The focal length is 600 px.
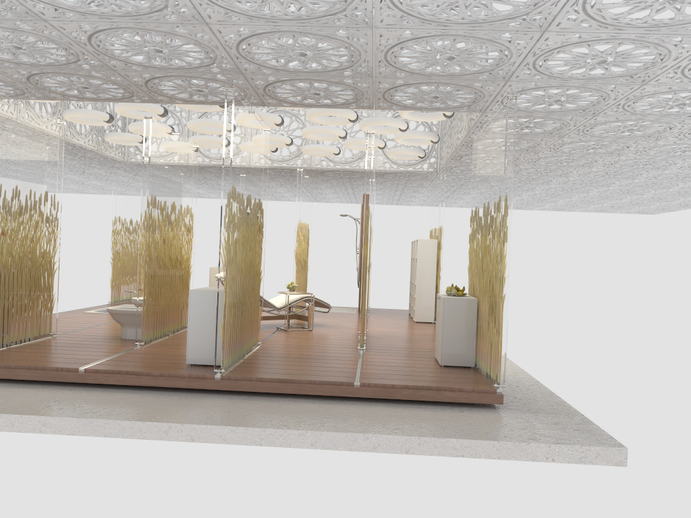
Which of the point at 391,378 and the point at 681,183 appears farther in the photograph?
the point at 681,183

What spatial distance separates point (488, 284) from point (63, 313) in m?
7.24

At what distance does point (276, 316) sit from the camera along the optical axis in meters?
9.14

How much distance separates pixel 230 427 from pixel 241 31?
2989 millimetres

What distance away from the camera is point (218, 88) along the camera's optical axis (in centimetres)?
624

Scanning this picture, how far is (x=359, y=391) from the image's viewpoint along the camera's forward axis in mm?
5250

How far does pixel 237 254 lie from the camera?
5735 millimetres

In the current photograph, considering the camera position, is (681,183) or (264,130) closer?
(264,130)

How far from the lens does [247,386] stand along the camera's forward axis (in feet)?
17.4

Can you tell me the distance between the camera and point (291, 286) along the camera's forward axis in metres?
8.81

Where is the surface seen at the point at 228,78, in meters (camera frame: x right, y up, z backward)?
(-1.14, 1.75, -5.81)

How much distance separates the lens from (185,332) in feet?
26.3

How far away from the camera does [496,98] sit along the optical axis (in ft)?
20.2

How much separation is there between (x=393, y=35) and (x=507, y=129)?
1560mm

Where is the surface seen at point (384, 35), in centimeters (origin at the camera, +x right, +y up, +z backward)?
(29, 169, -452)

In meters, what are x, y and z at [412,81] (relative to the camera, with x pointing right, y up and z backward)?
(0.63, 1.68, -5.66)

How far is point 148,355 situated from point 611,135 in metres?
6.20

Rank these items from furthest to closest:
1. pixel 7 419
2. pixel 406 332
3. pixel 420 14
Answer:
pixel 406 332, pixel 7 419, pixel 420 14

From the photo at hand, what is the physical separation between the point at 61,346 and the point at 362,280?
11.2 ft

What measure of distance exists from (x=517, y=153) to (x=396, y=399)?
519 cm

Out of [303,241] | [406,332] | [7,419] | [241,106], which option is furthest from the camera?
[303,241]

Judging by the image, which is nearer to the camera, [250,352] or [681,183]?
[250,352]

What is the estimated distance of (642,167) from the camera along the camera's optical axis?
998 cm
